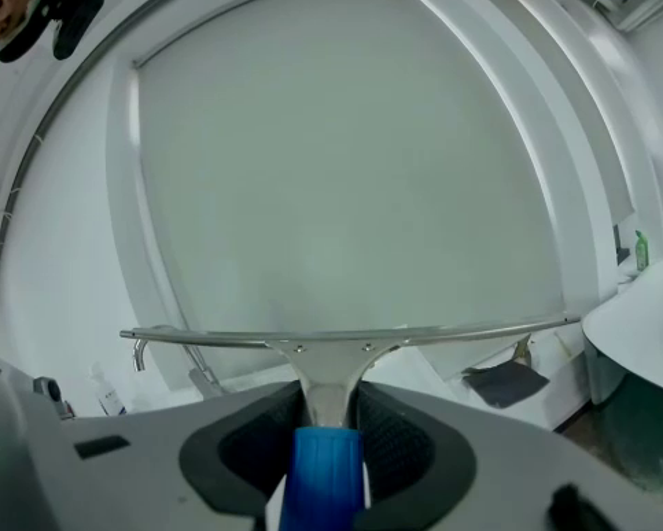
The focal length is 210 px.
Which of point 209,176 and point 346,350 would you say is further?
point 209,176

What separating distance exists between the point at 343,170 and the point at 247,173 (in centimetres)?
33.7

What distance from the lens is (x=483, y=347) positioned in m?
0.67

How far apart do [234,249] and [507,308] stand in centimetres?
105.5

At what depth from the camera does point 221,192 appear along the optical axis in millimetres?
686

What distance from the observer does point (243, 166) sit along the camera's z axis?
2.222 feet

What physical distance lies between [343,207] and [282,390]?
0.63m

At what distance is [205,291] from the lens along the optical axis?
0.71 meters

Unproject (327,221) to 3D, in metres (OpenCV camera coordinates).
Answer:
(-0.013, -0.144, 0.672)

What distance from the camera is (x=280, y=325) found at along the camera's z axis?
2.285ft

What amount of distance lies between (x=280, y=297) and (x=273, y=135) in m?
0.58

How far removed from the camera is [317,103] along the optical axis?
653mm

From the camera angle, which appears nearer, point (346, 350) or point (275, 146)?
point (346, 350)

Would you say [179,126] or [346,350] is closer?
[346,350]

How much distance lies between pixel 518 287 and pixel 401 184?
1.999ft

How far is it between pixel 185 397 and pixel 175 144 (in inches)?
38.23

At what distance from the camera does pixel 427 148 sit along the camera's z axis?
644 millimetres

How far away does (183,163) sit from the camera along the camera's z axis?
68.8cm

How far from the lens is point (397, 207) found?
0.66 meters

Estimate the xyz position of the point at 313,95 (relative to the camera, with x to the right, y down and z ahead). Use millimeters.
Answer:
(-63, -631, 652)

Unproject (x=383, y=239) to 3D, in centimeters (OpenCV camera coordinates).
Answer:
(17.1, -8.6, 66.7)
